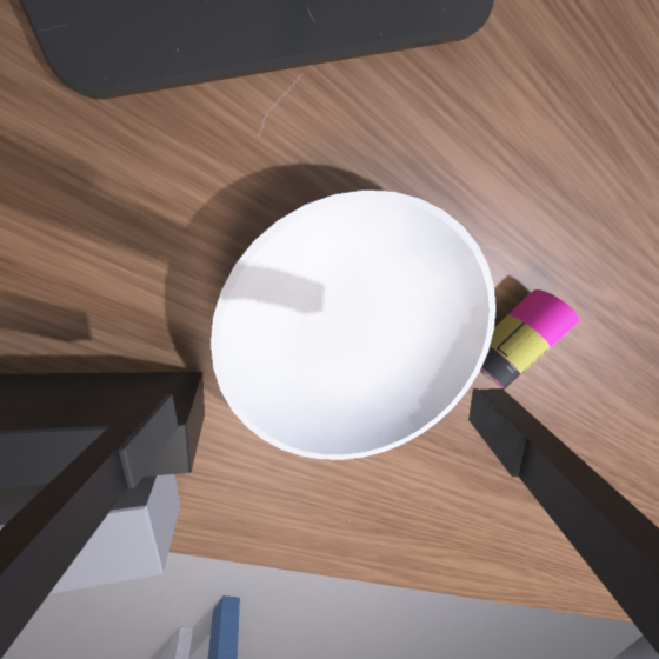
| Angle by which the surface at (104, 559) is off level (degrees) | 0° |
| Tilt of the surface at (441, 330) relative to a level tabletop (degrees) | 35° |
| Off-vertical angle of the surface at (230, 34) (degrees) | 90° |
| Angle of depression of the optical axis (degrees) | 64° |
